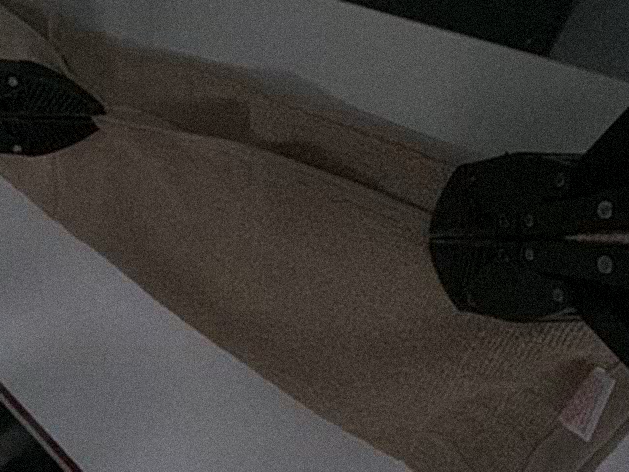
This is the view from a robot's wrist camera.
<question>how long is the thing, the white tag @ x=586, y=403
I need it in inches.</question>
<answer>1.2</answer>
